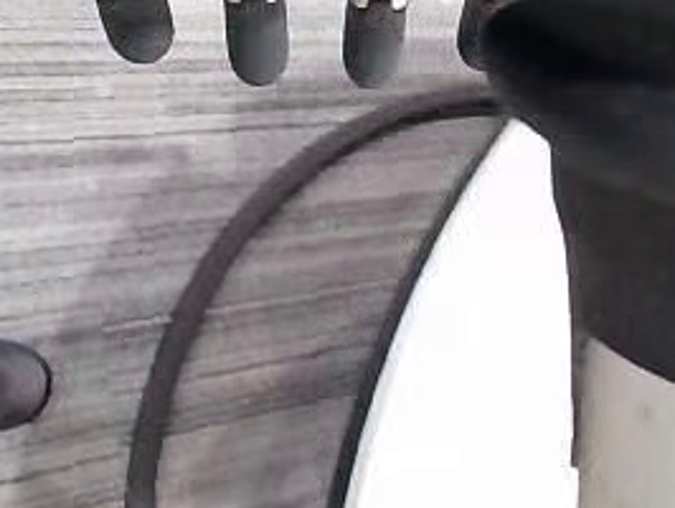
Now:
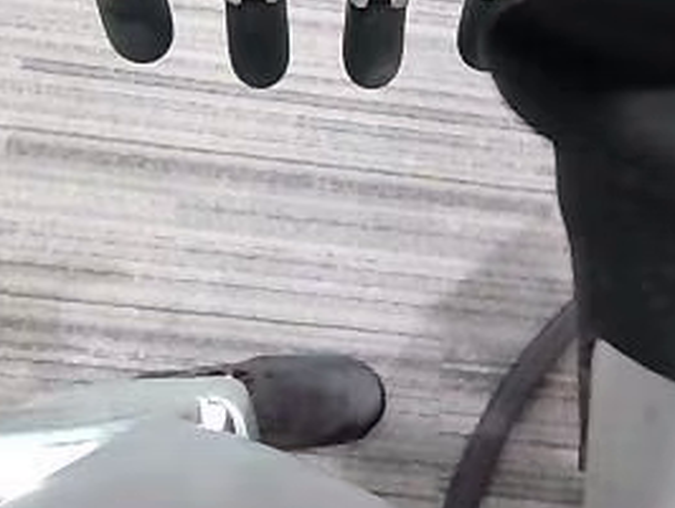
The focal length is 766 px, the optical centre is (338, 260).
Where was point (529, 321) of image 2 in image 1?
[182, 268]
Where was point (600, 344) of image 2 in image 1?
on the gripper
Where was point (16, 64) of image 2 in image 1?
out of view
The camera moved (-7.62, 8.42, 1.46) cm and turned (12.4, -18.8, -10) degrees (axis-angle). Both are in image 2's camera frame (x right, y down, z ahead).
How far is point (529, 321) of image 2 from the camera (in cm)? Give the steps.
Match in image 1: (182, 268)
Lens distortion: small
Without the rotation = (182, 268) rotated by (-12.4, 18.8, 10) degrees = (421, 431)
Parallax in y = 431 - 321 = 110 px
Pixels from centre = 431 - 260 = 171 px
Depth = (focal length * move down - pixels from centre * move ahead) / parallax = (766 * 8.42 - 171 * 1.46) / 110 = (6449.72 - 249.66) / 110 = 6200.06 / 110 = 56.4 cm
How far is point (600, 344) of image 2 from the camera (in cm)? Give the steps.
Match in image 1: it moves with the camera, so can't triangulate
Depth by eye ~ 7.4 cm
